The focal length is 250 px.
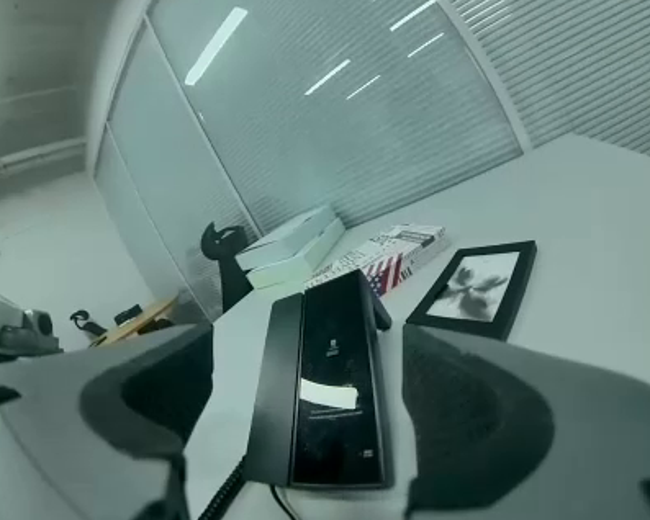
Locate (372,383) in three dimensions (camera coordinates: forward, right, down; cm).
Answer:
(18.5, 3.6, 9.4)

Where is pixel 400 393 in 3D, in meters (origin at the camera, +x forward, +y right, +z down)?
(0.228, 0.072, 0.128)

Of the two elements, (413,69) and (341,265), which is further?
(413,69)

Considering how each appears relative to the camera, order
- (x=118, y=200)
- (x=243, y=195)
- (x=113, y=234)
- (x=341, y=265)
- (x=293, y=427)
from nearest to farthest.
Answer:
(x=293, y=427) < (x=341, y=265) < (x=243, y=195) < (x=118, y=200) < (x=113, y=234)

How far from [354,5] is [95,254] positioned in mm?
3142

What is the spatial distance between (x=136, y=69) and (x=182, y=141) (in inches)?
27.50

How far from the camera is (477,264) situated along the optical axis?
1.016 ft

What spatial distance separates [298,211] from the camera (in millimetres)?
1004

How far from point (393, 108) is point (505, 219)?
493 millimetres

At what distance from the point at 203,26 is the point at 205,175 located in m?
0.74

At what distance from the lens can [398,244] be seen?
45.0 centimetres

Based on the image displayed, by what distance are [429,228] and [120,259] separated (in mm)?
3053

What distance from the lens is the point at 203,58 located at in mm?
802

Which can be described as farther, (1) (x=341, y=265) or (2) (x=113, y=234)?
(2) (x=113, y=234)

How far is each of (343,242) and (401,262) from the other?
0.41 meters

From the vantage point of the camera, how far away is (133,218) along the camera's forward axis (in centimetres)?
188.2

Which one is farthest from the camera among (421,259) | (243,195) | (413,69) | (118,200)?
(118,200)

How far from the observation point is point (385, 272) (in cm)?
39.4

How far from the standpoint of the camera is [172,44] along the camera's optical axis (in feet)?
2.70

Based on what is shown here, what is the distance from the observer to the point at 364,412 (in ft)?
0.56

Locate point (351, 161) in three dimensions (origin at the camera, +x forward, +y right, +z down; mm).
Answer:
(799, 94, -335)

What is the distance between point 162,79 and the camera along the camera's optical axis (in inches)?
37.90

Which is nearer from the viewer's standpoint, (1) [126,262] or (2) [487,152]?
(2) [487,152]
